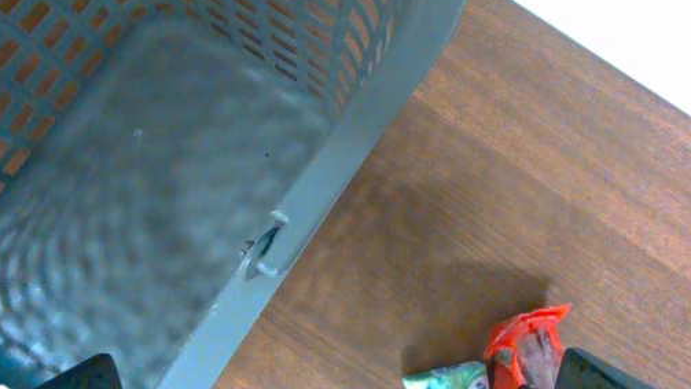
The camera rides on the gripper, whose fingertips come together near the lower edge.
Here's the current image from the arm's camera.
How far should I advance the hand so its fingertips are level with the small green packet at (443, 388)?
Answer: 22.3 cm
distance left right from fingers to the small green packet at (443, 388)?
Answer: Right: 9.1 cm
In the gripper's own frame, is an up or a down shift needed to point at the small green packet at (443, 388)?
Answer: Down
